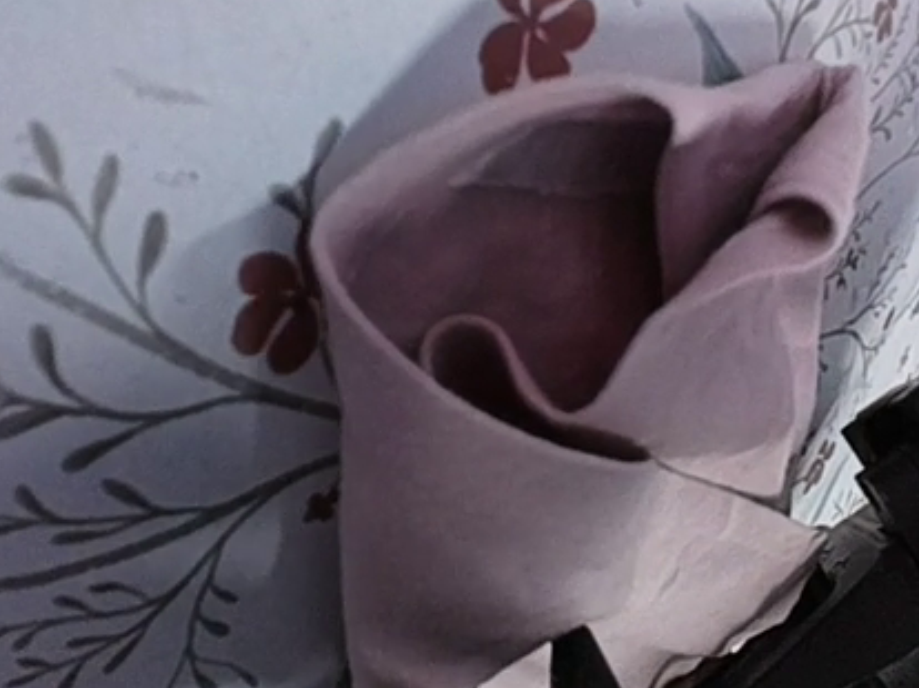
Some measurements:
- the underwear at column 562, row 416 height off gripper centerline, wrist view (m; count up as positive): +0.04
